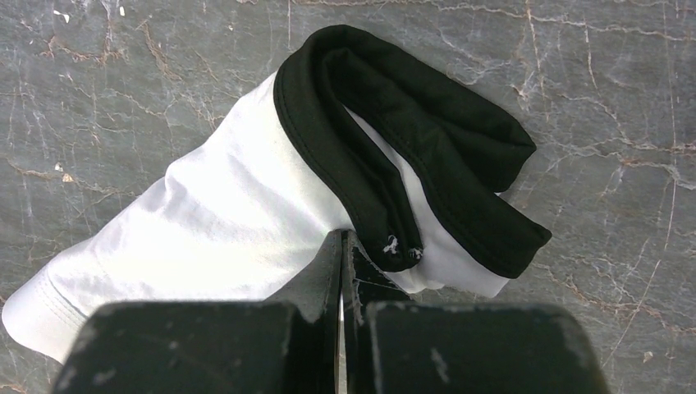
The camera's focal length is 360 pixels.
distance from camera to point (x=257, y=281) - 0.15 m
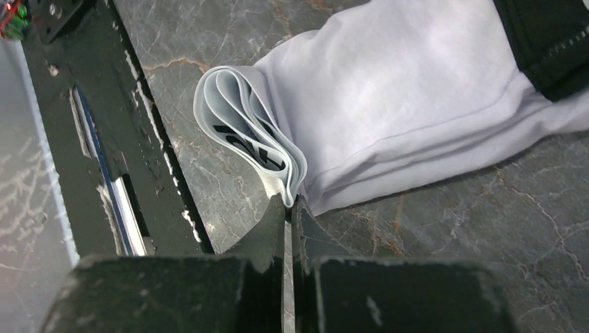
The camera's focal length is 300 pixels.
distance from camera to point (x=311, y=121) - 0.14 m
